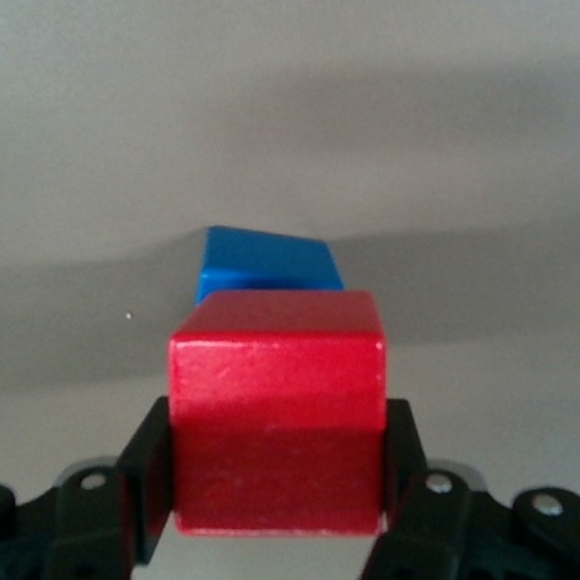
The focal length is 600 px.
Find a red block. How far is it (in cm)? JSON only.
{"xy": [276, 415], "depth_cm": 14.1}
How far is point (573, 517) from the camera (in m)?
0.103
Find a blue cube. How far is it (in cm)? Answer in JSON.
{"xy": [267, 263], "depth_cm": 21.6}
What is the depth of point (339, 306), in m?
0.166
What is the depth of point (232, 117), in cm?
22.9
